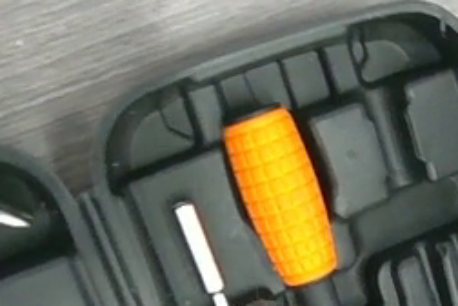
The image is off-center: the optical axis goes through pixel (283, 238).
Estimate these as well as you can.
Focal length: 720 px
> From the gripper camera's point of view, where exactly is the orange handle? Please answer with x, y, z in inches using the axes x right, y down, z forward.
[-0.1, -0.9, 9.7]
